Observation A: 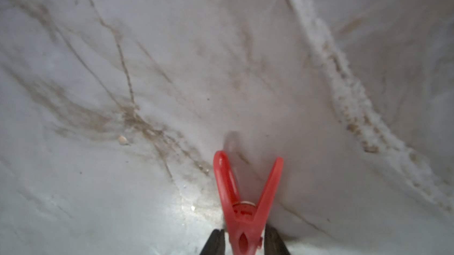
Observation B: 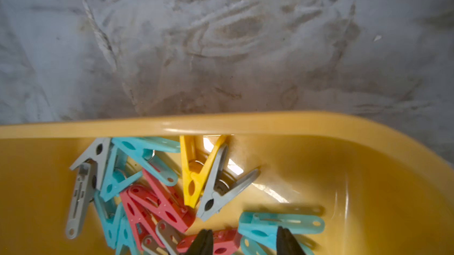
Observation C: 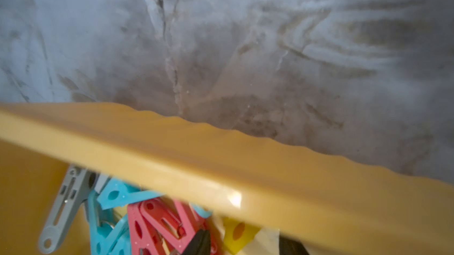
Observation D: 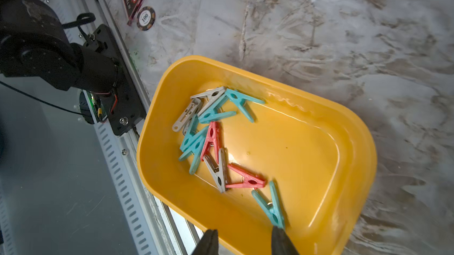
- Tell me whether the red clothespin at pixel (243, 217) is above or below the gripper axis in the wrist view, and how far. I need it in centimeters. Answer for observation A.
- 2 cm up
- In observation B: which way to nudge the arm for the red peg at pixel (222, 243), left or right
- Left
